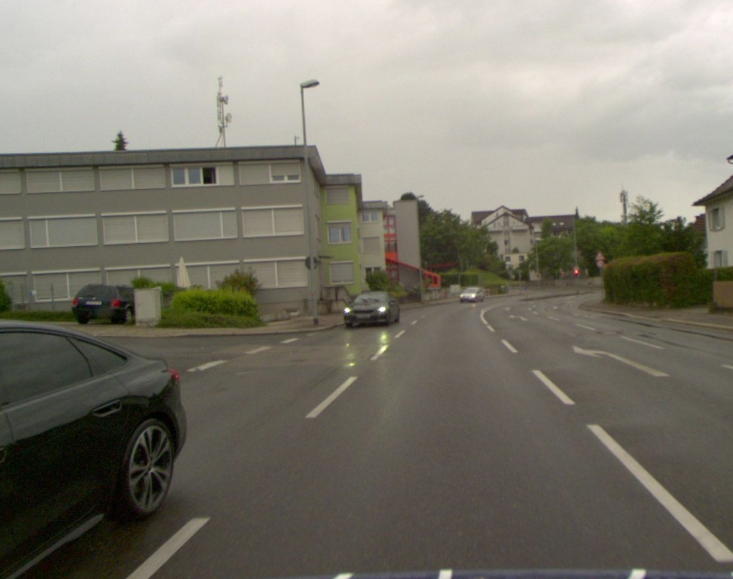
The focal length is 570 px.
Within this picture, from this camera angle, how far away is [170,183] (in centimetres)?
3631

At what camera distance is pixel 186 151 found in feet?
117

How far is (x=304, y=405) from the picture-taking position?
8.28 m

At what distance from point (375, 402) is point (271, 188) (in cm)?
2949

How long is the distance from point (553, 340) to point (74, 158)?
102ft

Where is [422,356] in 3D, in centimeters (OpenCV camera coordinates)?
(147, 161, 1372)

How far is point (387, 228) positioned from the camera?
62.1m

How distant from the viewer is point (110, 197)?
36.3 m

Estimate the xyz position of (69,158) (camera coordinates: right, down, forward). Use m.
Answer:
(-16.68, -7.58, 35.80)

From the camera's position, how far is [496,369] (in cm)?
1084

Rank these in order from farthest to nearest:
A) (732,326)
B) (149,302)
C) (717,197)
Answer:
(717,197)
(149,302)
(732,326)

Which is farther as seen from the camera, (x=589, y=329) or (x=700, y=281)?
(x=700, y=281)

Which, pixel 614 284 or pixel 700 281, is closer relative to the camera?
pixel 700 281

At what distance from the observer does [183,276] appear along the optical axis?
113 feet

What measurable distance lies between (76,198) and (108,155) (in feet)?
10.2

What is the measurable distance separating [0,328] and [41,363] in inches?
807

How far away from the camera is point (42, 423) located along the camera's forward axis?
391 cm

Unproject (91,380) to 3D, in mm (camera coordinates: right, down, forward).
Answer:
(-1738, 589, 4025)

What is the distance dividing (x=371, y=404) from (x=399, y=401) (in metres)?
0.40

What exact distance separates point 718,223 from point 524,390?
106 ft

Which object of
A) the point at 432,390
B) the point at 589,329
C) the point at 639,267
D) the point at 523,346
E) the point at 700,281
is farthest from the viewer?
the point at 639,267

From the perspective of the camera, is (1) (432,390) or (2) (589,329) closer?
(1) (432,390)

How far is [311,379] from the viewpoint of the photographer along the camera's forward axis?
10635mm
